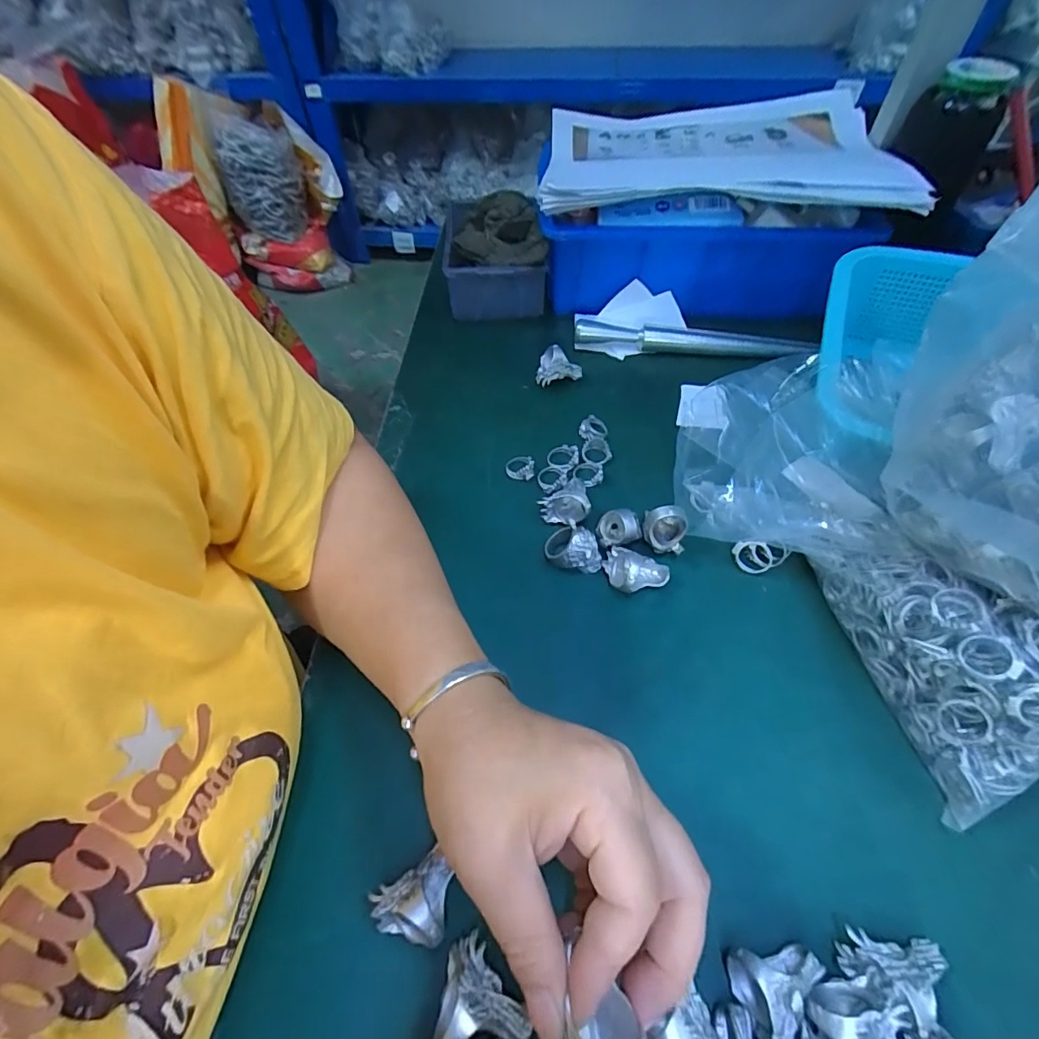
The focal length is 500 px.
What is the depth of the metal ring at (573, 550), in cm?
32.0
